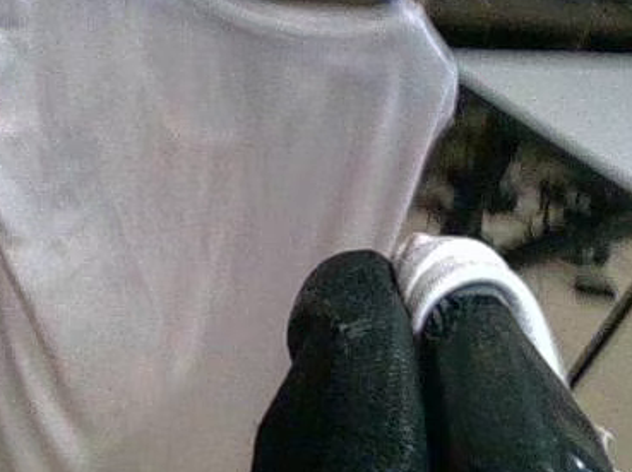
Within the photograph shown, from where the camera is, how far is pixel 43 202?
1.750ft

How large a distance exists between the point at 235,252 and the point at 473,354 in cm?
49.3

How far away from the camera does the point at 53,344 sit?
1.934 ft

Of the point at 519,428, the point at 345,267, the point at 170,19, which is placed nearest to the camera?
the point at 519,428

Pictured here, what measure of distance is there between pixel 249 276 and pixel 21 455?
33.9 centimetres

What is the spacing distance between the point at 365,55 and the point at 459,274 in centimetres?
38.0

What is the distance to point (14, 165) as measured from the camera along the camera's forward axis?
1.686 feet

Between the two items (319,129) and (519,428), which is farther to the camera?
(319,129)

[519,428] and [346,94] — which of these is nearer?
[519,428]

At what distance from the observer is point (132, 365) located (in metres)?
0.62

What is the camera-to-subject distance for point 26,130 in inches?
19.91

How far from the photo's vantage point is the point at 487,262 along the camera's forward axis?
0.08 meters

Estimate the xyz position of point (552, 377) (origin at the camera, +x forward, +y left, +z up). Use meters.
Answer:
(0.070, -0.024, -0.014)

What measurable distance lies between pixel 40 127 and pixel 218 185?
132mm

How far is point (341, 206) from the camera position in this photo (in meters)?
0.51

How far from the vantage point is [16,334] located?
610mm

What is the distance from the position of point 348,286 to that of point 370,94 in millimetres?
387

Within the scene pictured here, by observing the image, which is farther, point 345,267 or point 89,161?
point 89,161

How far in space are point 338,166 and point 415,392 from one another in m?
0.43

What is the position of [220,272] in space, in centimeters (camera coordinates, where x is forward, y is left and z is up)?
(57.1, 7.7, -3.0)

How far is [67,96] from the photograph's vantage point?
19.69 inches

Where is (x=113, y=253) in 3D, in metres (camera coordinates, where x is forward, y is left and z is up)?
(0.571, 0.162, -0.015)

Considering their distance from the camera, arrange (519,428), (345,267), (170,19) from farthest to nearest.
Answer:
(170,19) > (345,267) > (519,428)
